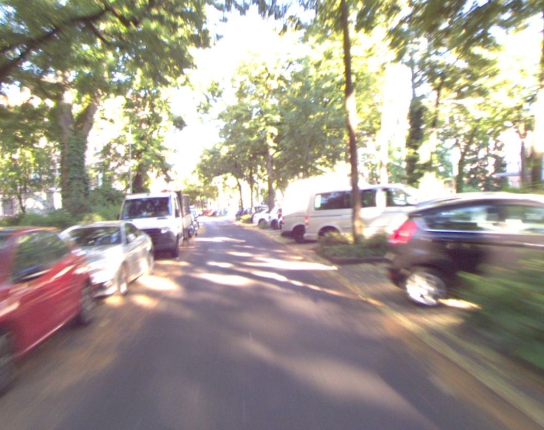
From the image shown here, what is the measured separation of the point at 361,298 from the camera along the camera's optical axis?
8.17 metres

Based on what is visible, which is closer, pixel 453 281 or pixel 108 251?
pixel 453 281

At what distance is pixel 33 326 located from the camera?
4675mm

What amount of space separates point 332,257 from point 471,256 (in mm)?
6259

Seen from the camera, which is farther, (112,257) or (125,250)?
(125,250)

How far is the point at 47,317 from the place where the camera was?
5021 mm

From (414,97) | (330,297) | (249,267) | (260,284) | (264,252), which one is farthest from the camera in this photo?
(414,97)

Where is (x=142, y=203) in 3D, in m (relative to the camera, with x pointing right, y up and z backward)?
(-4.54, 0.39, -16.03)

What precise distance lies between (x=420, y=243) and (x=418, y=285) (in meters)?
0.57

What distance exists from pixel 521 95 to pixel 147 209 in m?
27.7

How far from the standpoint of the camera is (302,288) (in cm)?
929

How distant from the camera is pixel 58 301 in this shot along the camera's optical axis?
542 cm

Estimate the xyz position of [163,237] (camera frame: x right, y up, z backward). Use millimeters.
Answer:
(-3522, -703, -14873)

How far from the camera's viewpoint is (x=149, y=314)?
7.58m

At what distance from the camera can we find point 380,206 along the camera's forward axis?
14.5m

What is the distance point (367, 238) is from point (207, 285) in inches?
247

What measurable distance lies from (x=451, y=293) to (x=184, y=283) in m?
6.05

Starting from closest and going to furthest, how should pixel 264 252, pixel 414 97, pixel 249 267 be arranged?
pixel 249 267 → pixel 264 252 → pixel 414 97

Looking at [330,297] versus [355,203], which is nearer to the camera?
[330,297]

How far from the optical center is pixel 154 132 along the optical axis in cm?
4035

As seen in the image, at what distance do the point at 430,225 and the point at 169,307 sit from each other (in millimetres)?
4402

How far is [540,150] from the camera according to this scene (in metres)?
13.2

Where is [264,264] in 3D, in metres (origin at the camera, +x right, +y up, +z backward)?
(-0.26, -1.39, -13.33)
